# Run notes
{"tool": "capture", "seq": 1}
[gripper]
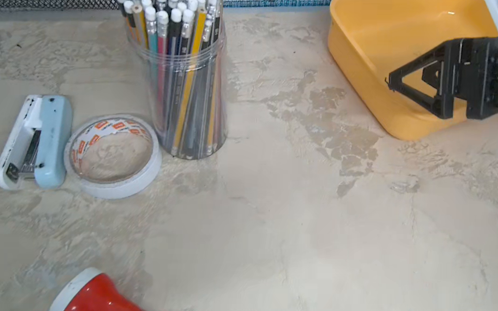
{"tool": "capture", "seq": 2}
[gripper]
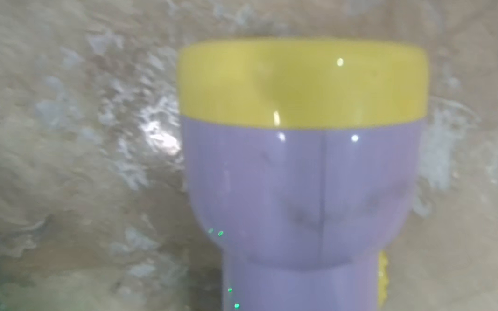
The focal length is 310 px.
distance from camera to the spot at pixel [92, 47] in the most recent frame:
0.089 meters
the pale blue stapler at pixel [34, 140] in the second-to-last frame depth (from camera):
0.378 meters
